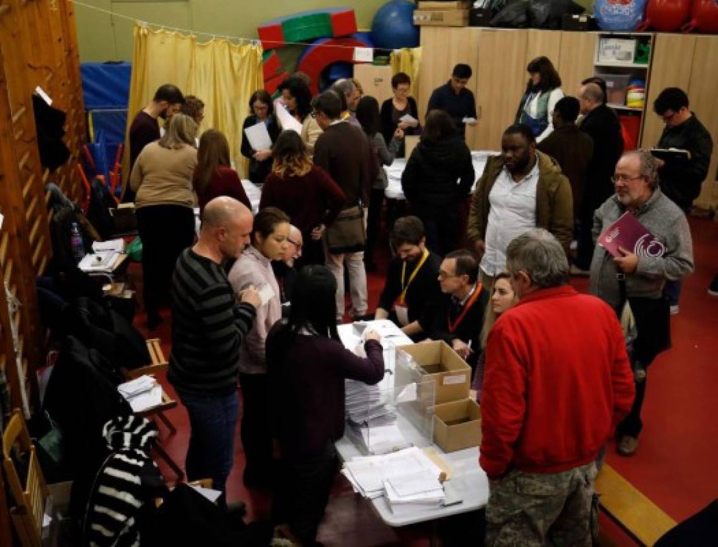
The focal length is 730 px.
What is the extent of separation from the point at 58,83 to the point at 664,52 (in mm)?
6440

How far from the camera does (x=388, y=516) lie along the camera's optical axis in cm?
261

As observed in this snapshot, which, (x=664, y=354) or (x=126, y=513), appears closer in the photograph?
(x=126, y=513)

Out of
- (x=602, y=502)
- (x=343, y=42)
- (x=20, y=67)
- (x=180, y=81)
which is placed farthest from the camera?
(x=343, y=42)

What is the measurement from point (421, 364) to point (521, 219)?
4.57ft

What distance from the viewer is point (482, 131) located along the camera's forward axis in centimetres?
984

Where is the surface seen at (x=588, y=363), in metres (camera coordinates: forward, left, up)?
(2.45, -0.77, -0.30)

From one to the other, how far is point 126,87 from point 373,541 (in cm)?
712

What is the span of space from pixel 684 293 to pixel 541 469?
4.57 metres

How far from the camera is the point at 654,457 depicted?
416 cm

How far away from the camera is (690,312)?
607 cm

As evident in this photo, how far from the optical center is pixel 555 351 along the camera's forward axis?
2391 millimetres

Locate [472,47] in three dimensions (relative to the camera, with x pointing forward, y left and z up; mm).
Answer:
(9570, -1485, 2958)

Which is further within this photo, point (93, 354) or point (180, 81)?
point (180, 81)

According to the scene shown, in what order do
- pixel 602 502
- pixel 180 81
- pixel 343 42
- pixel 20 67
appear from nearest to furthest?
pixel 602 502, pixel 20 67, pixel 180 81, pixel 343 42

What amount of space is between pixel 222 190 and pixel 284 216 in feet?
4.44

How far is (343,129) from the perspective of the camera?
516cm

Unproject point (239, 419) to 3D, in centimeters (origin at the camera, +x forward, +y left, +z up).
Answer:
(457, 74, -91)

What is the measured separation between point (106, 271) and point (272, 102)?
93.1 inches

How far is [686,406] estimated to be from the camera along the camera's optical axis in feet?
15.3

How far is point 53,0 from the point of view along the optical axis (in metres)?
7.10

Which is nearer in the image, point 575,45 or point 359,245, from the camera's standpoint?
point 359,245

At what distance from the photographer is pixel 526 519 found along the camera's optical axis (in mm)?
2564
